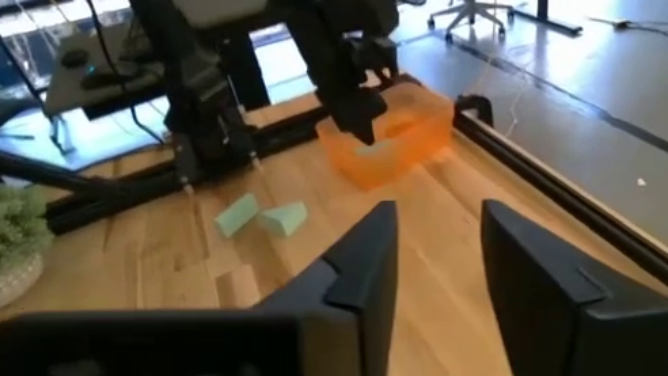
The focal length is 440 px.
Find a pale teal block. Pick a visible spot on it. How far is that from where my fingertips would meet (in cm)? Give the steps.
Where the fingertips would meet: at (444, 218), depth: about 10.9 cm
Pale teal block: at (235, 216), depth: about 59.2 cm
Forward = object depth - fingertip depth = 59.2 - 10.9 = 48.3 cm
Right of the fingertips: about -23.4 cm
Down from the fingertips: about 8.0 cm
Straight-line distance = sqrt(forward^2 + right^2 + down^2) = sqrt(48.3^2 + (-23.4)^2 + 8.0^2) = 54.3 cm
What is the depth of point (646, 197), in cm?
175.5
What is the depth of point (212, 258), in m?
0.558
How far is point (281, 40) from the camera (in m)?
3.311
